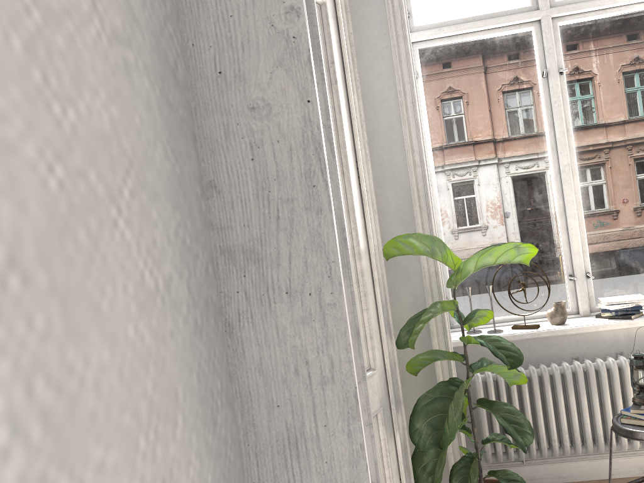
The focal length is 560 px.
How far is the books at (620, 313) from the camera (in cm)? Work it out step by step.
Edges: (601, 313), (641, 310)
True span ≈ 24.5 cm
Span in the image = sqrt((641 - 601)^2 + (313 - 310)^2) = 40 px
Distance from the camera = focal length * true span / span in the image = 560 * 24.5 / 40 = 343.0 cm
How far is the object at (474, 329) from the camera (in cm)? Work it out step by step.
Edges: (466, 287), (477, 333)
True span ≈ 29.8 cm
Span in the image = sqrt((477 - 466)^2 + (333 - 287)^2) = 47 px
Distance from the camera = focal length * true span / span in the image = 560 * 29.8 / 47 = 355.1 cm
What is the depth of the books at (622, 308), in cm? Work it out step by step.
Edges: (600, 310), (642, 308)
True span ≈ 25.2 cm
Span in the image = sqrt((642 - 600)^2 + (310 - 308)^2) = 42 px
Distance from the camera = focal length * true span / span in the image = 560 * 25.2 / 42 = 336.0 cm
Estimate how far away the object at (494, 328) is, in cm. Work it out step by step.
Edges: (492, 285), (493, 334)
True span ≈ 30.3 cm
Span in the image = sqrt((493 - 492)^2 + (334 - 285)^2) = 49 px
Distance from the camera = focal length * true span / span in the image = 560 * 30.3 / 49 = 346.3 cm
